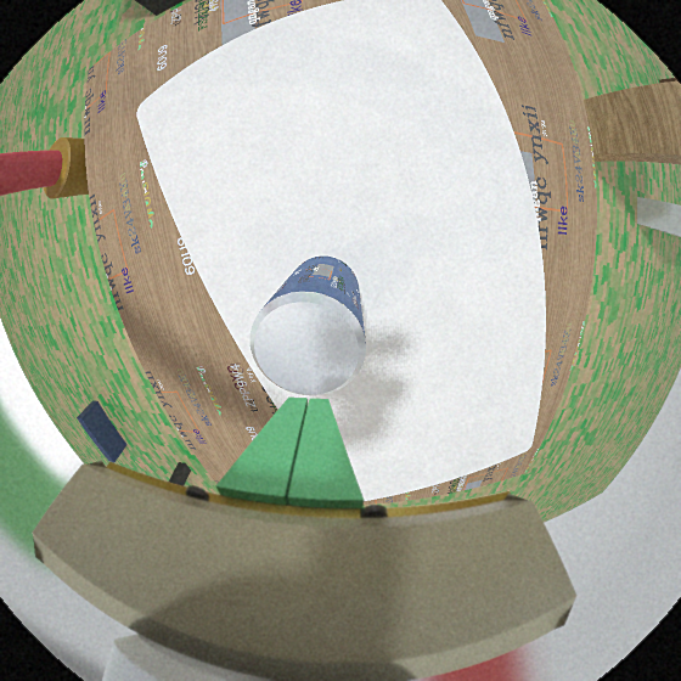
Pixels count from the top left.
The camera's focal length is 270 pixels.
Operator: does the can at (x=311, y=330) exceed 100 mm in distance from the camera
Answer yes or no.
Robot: yes
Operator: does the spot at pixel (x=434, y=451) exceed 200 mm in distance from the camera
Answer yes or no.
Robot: yes
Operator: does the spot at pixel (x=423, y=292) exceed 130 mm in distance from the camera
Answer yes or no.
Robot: yes
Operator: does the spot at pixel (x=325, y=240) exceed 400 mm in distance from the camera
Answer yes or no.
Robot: no
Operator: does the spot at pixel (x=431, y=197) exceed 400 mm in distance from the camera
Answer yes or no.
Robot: no
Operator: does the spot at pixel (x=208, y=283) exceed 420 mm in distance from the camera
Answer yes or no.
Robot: no
